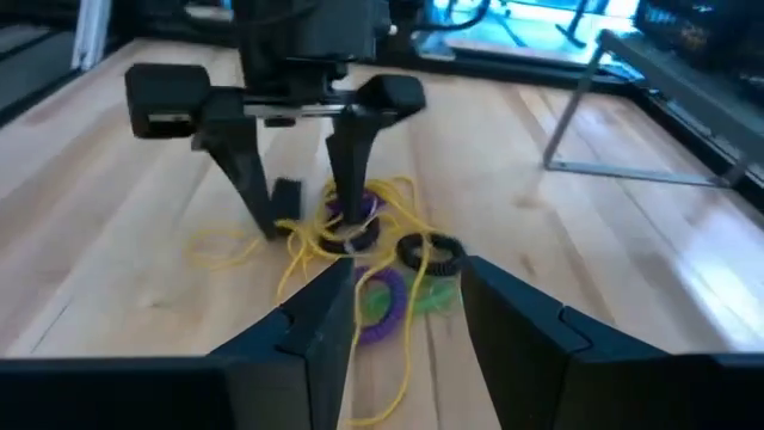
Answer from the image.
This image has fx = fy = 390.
Between the purple coil at pixel <375, 332> and the black basket at pixel <696, 28>, the end-of-arm tool is nearest to the purple coil.
